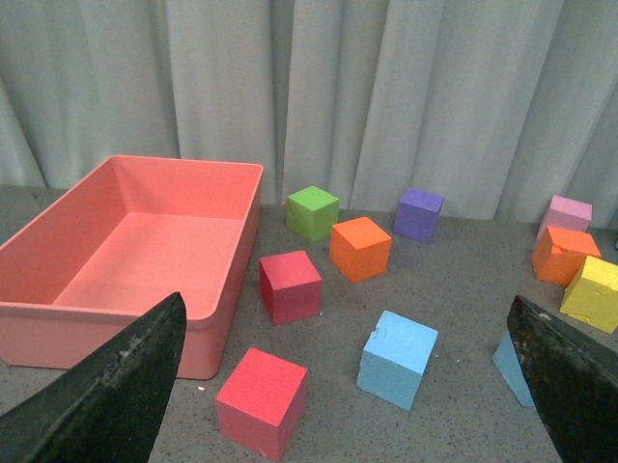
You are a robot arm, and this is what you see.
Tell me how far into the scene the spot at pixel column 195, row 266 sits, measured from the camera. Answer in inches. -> 21.6
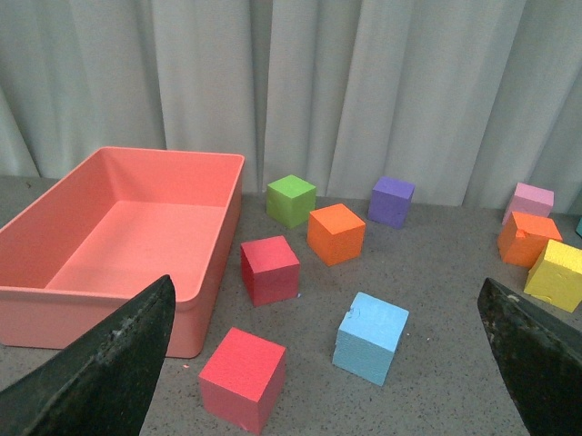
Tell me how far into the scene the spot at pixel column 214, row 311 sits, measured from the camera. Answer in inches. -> 17.8
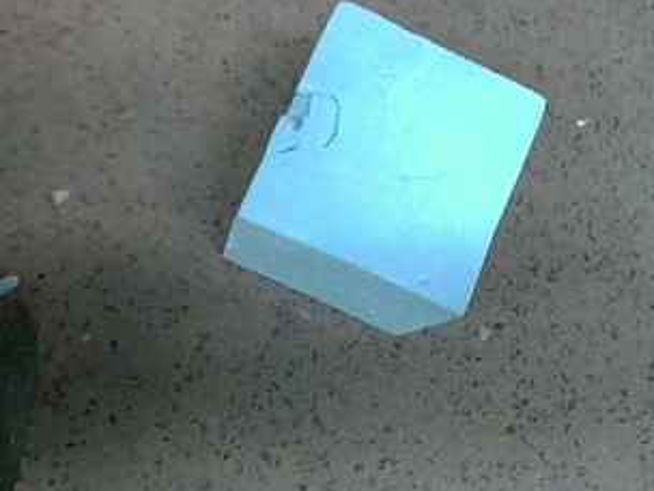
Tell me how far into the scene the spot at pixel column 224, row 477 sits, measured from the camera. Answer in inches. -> 9.5
